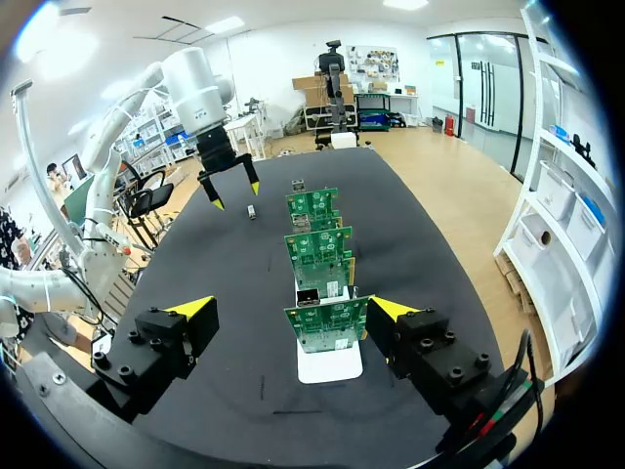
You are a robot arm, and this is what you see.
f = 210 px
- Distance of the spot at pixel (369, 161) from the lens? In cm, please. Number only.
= 63.5
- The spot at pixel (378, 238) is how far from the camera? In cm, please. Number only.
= 37.0
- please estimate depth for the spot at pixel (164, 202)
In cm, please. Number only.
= 147.9
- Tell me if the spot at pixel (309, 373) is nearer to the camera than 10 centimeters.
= no
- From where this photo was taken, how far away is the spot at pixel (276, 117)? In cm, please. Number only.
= 342.2
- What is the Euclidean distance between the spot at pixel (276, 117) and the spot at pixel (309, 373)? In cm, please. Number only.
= 393.8
